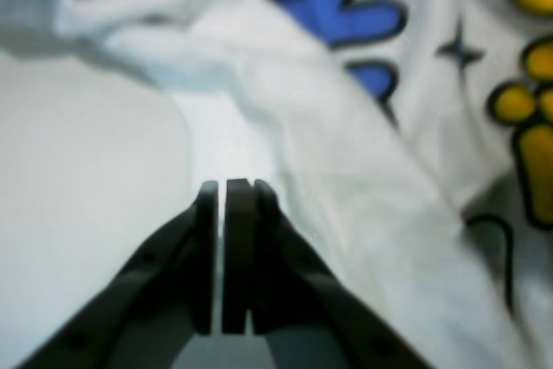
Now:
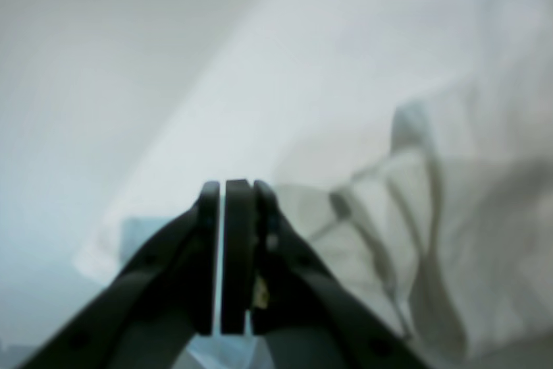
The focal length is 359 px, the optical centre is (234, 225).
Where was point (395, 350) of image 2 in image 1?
on the gripper
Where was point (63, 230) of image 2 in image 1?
out of view
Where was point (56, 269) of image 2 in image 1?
out of view
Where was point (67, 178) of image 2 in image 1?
out of view
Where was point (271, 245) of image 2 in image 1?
on the gripper
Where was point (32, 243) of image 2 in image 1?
out of view
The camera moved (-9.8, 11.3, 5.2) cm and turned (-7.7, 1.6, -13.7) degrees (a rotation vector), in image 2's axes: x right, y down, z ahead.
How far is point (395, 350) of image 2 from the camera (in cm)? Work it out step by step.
Match in image 1: it moves with the camera, so can't triangulate
Depth: about 6.3 cm
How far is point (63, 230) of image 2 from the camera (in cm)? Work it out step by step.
Match in image 1: out of view, so can't triangulate
Depth: about 16.1 cm
